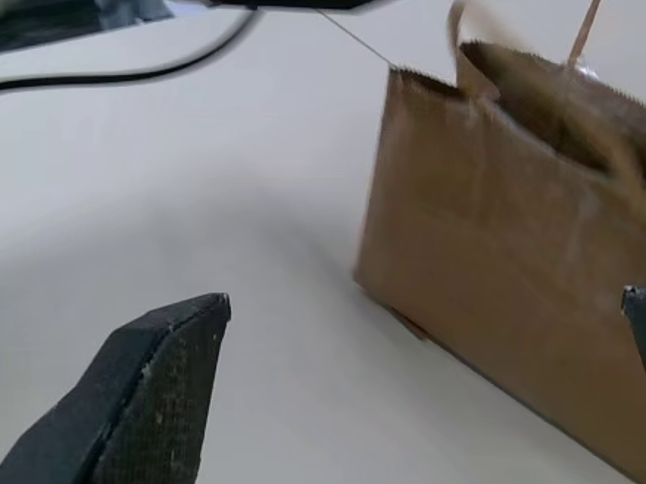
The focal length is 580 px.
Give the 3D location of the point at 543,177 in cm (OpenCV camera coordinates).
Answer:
(8.5, -2.5, 21.9)

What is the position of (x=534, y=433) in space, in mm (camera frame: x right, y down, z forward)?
(98, 89, 260)

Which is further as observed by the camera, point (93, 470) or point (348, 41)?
point (348, 41)

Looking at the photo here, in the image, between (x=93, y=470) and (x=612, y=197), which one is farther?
(x=612, y=197)

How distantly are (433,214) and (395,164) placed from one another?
0.097 feet

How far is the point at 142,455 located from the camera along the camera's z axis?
67 mm

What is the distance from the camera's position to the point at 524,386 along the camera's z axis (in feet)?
0.870

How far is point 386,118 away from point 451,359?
126 millimetres

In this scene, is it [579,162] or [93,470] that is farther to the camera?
[579,162]

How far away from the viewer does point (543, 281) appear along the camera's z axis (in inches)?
9.23

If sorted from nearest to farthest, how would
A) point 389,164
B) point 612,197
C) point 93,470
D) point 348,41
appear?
1. point 93,470
2. point 612,197
3. point 389,164
4. point 348,41

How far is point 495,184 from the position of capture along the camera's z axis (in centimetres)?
23.6

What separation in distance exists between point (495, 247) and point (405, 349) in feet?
0.274

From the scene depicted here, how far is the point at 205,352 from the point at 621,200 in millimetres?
168

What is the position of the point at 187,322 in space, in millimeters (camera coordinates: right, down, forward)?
(-19, 12, 84)

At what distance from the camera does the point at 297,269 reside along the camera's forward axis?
35.2cm

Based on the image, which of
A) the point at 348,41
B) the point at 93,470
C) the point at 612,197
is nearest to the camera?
the point at 93,470

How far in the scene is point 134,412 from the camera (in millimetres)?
66

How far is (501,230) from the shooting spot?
0.241 meters

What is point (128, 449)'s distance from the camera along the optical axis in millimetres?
65

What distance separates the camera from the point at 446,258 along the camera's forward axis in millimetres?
270

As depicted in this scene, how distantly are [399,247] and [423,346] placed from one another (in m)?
0.056

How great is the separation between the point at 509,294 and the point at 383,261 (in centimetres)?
7.4
